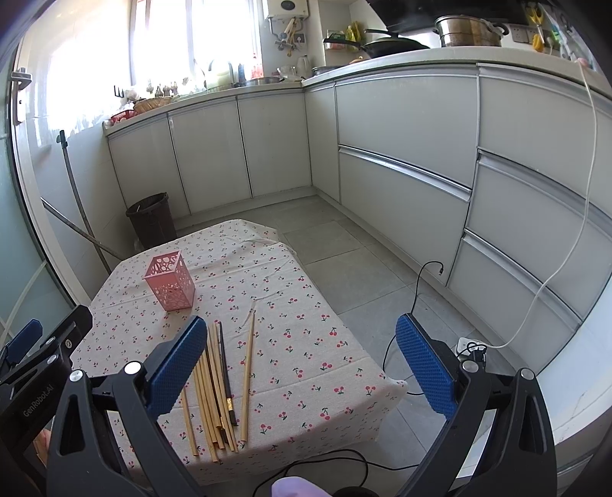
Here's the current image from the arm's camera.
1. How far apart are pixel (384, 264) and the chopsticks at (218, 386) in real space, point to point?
79.4cm
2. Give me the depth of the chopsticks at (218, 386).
29.6cm
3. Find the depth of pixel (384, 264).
92.4cm
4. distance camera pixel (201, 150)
117.1cm
